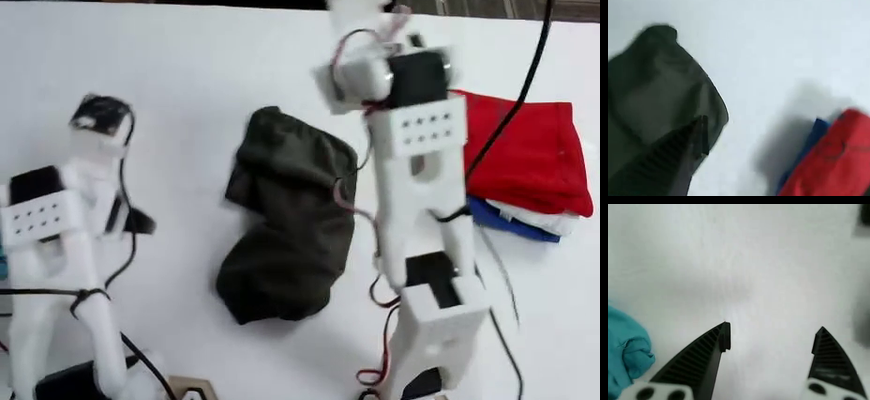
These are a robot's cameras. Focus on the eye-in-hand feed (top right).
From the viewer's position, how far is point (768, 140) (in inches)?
12.05

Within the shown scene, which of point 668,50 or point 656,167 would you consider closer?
point 656,167

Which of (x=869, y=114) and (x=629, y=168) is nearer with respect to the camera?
(x=629, y=168)

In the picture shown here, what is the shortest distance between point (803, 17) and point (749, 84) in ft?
0.37

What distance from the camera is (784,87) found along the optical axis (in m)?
0.32

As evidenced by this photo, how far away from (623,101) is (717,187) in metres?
0.13

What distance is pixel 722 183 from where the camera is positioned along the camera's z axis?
291 mm

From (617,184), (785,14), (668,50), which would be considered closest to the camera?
(617,184)

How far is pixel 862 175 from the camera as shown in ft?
0.79

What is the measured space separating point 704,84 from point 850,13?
0.698 feet

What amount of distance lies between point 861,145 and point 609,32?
280 mm

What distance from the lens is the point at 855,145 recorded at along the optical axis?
0.815 feet

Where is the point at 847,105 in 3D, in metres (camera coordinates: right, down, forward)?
(0.129, 0.009, 0.331)

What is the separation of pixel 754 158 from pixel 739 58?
115mm

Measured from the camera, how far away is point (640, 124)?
0.27 m

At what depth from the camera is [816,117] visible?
32.1cm

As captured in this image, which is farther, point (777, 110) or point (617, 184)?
point (777, 110)

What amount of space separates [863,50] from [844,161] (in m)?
0.17

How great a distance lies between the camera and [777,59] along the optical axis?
0.32 meters

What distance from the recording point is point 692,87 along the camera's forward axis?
285 millimetres

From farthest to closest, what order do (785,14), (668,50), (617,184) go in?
(785,14) → (668,50) → (617,184)

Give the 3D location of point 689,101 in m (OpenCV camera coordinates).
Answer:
(-0.053, 0.003, 0.282)

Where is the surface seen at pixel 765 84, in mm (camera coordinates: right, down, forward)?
(31, -15, 313)
